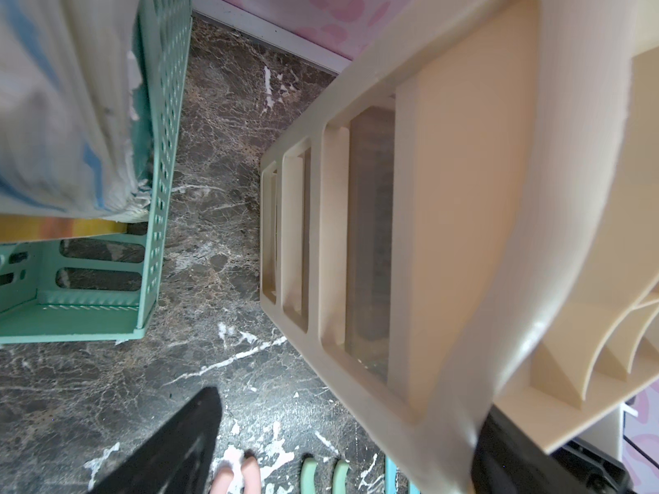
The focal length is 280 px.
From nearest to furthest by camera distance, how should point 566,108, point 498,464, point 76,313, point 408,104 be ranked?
point 566,108 → point 498,464 → point 408,104 → point 76,313

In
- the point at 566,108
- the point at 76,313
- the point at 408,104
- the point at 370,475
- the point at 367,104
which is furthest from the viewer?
the point at 370,475

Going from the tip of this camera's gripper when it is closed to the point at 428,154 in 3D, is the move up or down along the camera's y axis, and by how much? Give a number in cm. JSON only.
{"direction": "up", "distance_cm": 7.9}

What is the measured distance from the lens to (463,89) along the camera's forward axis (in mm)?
77

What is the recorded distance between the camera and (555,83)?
53 millimetres

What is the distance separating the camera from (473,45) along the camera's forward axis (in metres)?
0.07

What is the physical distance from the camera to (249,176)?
0.979 ft

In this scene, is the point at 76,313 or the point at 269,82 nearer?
the point at 76,313

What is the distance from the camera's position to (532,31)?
0.06 meters

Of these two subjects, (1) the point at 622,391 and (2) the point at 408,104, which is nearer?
(2) the point at 408,104

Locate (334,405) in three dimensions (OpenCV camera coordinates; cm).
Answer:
(0.7, 19.3, 36.0)

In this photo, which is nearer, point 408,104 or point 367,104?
point 408,104

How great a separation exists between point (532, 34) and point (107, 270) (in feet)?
1.02

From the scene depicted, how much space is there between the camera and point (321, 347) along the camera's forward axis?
0.15 m

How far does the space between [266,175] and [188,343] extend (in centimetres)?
17.4

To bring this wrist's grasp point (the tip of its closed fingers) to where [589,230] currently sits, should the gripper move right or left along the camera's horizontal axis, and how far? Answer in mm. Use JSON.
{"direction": "right", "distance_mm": 49}

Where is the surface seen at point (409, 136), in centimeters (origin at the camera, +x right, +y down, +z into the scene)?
(2.8, -3.7, 9.7)

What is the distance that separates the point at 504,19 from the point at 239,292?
11.41 inches

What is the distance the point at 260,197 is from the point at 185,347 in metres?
0.16

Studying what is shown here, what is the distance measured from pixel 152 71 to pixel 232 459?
0.34 metres

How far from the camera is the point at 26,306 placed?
0.21 metres

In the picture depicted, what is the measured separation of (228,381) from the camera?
0.30 metres

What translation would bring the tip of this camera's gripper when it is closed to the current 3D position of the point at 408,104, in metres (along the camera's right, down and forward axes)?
(0.025, -0.098, 0.002)

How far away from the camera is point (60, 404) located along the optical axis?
0.793ft

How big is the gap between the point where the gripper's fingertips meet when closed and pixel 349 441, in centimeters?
34.0

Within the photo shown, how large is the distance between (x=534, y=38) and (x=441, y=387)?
8.4 centimetres

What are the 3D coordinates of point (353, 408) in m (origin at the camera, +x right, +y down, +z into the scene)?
(0.011, 0.068, 0.124)
